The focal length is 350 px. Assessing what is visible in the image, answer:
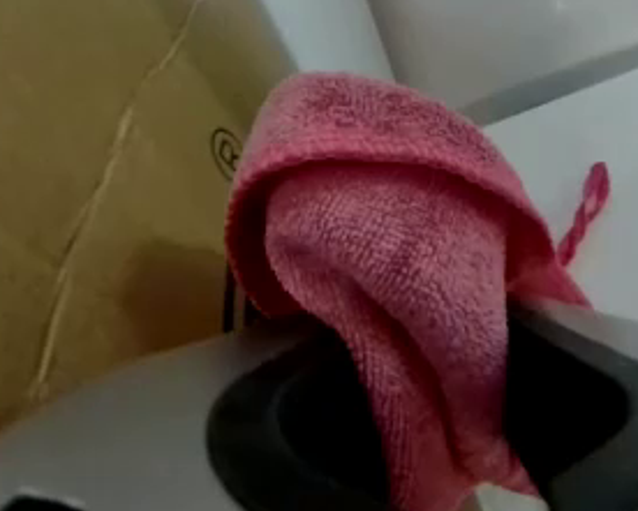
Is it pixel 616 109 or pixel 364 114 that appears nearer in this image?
pixel 364 114

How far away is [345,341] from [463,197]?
1.62 inches

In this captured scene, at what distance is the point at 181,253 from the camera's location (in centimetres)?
14.6

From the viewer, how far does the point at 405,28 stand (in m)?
0.14

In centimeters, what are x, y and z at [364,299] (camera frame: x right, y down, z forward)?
(0.9, 0.9, 7.7)

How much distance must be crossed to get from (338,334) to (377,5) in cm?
14.8

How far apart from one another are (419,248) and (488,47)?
0.15m

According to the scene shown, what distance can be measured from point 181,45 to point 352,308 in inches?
6.18

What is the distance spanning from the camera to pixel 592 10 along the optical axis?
0.399 feet

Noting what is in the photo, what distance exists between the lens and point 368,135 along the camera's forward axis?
7.0 centimetres

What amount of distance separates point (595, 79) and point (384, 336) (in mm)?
228

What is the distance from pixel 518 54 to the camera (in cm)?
15.2

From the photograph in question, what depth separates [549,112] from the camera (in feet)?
0.46

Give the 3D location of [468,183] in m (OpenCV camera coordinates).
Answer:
(0.033, -0.015, 0.074)

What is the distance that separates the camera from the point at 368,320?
77 millimetres

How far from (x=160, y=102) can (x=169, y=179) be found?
3.3cm

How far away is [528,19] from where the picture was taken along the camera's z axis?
0.13 meters

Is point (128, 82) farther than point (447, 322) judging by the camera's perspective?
Yes

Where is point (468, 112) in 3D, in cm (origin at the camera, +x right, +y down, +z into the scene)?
(9.0, -8.6, 18.9)

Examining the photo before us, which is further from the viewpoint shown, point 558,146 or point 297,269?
point 558,146

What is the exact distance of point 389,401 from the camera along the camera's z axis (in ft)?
0.26
